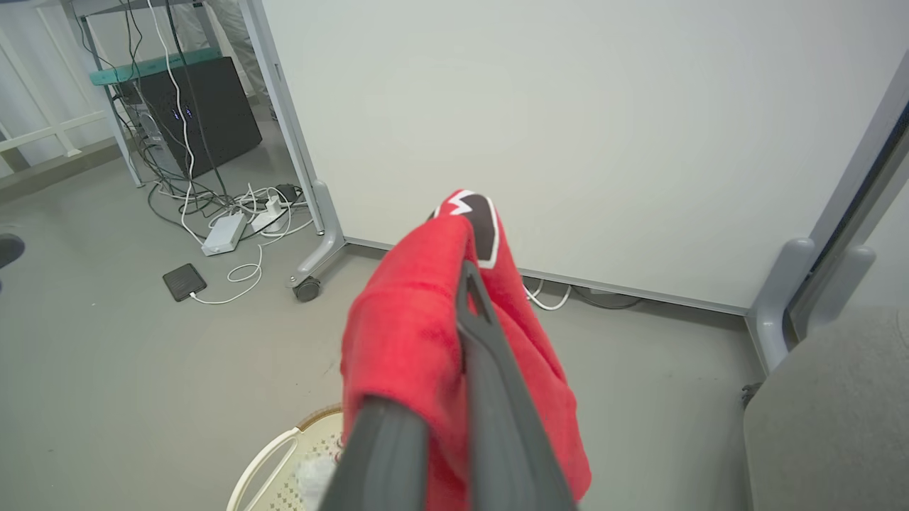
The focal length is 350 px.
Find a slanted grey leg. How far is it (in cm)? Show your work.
Position in the image: (304, 282)
Endpoints: (305, 301), (332, 202)
Size in the image = √((332 − 305)² + (301 − 202)²) = 103 px
Physical size ≈ 25.9 cm
Distance from the camera = focal length × physical size ÷ size in the image = 350 × 25.9 ÷ 103 = 88.0 cm
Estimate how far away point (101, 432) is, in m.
0.631
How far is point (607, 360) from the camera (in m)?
0.652
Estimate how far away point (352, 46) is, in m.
0.619
